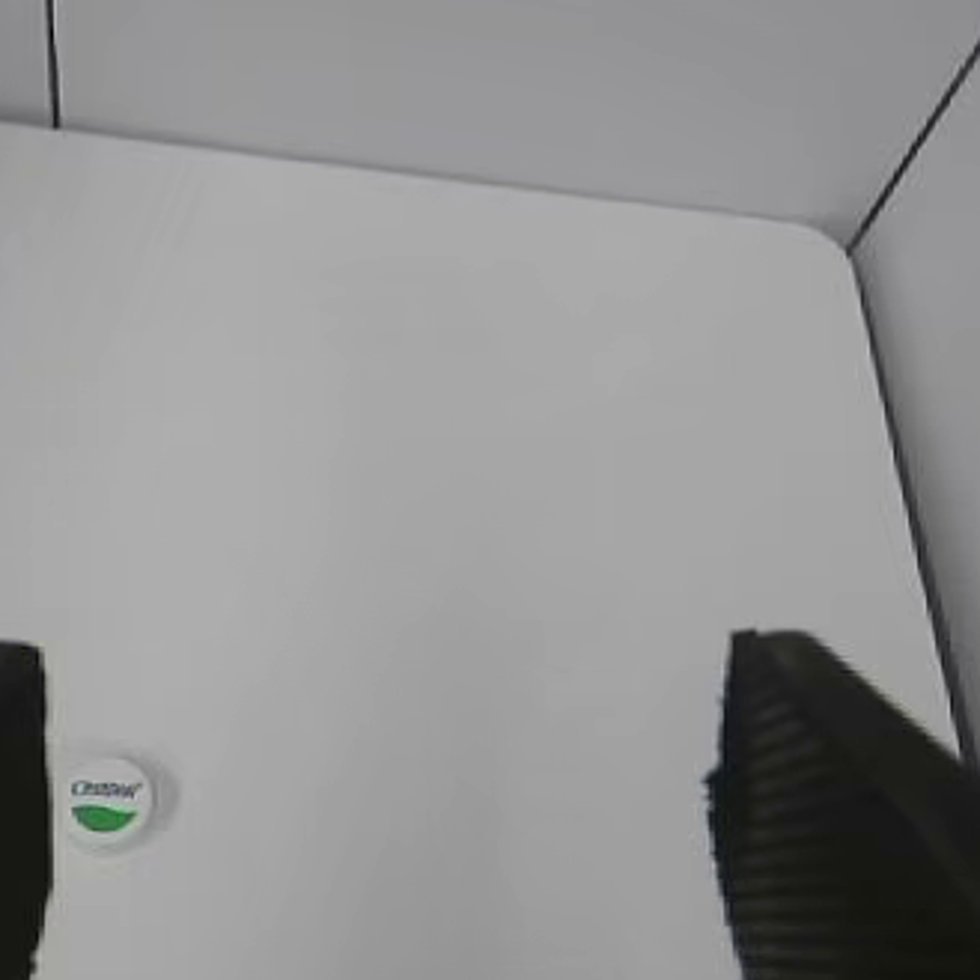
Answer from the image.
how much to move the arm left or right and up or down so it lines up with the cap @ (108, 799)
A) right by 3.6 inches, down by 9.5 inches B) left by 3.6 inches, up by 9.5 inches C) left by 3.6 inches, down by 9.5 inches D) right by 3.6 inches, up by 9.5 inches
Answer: C)
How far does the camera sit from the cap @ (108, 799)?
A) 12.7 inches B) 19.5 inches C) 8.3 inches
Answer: B)
